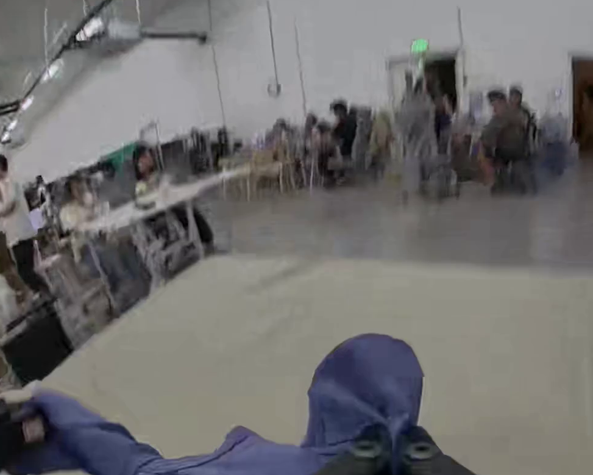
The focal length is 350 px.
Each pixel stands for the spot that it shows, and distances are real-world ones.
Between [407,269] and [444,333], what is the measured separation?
0.400 meters

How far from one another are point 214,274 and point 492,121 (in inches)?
136.93

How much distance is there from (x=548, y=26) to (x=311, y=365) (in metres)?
6.868

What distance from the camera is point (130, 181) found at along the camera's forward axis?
251.5 centimetres

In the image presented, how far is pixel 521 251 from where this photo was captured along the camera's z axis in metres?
2.210

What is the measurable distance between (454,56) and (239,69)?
16.386 feet

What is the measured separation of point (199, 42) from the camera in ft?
27.204

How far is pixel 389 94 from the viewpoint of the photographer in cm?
644.4

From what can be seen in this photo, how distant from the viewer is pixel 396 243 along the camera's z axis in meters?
2.798

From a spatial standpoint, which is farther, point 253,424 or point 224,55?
point 224,55

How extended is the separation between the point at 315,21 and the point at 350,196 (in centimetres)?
462.8

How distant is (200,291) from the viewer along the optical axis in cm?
132.8

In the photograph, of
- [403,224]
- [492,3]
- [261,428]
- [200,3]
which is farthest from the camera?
[200,3]

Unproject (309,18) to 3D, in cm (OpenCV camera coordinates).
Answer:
(-1.1, -471.3, 666.9)

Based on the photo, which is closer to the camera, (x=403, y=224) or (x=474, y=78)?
(x=403, y=224)

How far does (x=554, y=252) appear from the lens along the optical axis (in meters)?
2.092

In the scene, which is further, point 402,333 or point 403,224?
point 403,224

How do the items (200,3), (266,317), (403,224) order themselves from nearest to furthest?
1. (266,317)
2. (403,224)
3. (200,3)

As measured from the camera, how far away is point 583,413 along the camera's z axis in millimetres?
427

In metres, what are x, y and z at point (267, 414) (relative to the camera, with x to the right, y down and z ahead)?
(-0.078, 0.365, 0.672)

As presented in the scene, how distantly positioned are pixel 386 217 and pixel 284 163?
2.580 metres

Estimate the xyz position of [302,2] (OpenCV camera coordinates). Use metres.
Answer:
(-0.198, -5.112, 6.592)

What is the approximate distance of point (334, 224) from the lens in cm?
358.5
